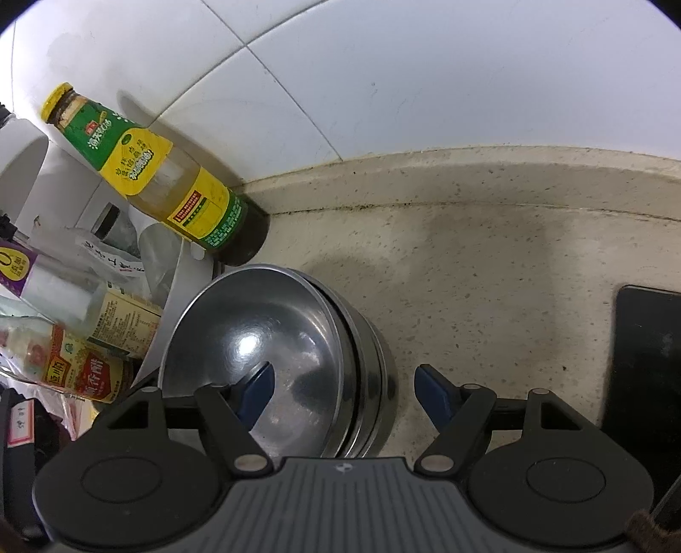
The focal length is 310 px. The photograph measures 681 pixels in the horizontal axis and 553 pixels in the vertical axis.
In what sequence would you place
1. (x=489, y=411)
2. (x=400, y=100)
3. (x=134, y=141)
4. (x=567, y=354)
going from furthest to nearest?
(x=134, y=141) > (x=400, y=100) > (x=567, y=354) > (x=489, y=411)

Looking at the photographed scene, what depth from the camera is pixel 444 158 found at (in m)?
0.18

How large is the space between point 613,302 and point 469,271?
0.09 metres

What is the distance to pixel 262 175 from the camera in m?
0.28

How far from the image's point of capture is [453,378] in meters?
0.17

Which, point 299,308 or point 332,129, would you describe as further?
point 332,129

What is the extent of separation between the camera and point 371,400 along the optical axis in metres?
0.13

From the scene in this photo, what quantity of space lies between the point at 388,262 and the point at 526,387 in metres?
0.12

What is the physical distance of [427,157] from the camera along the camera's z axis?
186mm

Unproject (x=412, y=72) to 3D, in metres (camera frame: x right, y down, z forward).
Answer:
(0.036, -0.115, 0.133)

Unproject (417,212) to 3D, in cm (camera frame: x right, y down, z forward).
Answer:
(5.5, -6.1, 22.5)

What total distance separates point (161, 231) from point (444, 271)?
0.30 meters

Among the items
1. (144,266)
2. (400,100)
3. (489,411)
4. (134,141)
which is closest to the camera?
(489,411)

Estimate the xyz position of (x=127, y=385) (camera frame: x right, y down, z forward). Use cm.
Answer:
(-21.7, 9.2, 25.6)

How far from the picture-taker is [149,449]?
0.05m

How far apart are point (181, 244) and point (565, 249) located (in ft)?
1.06

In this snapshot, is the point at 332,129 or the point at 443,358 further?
the point at 332,129

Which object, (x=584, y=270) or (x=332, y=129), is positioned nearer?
(x=584, y=270)

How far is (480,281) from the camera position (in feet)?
0.59

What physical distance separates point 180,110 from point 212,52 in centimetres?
8.5

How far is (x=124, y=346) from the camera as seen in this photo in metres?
0.23

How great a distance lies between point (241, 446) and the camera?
60 mm

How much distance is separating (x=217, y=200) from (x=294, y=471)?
0.841 ft
